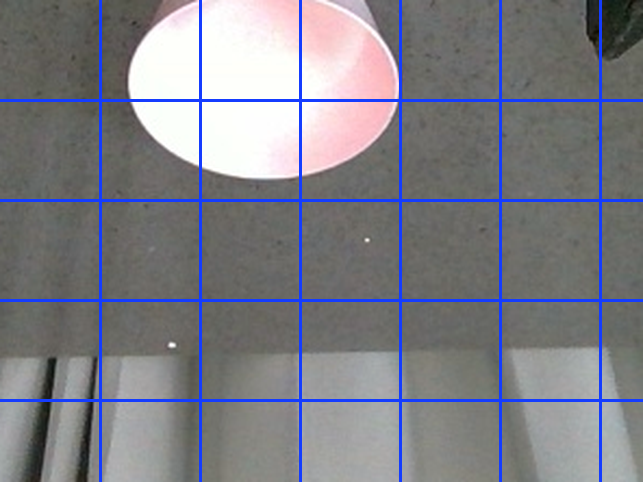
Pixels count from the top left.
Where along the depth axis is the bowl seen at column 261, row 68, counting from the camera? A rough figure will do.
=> 43 centimetres
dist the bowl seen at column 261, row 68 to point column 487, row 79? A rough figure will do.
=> 12 centimetres
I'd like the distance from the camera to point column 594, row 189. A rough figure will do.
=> 53 centimetres
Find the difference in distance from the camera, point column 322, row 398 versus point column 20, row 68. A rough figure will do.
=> 26 centimetres
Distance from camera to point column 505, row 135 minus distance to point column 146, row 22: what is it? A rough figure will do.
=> 8 centimetres
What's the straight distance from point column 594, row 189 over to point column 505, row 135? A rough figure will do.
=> 8 centimetres
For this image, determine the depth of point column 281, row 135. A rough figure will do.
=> 44 centimetres
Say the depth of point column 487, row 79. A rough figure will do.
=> 44 centimetres
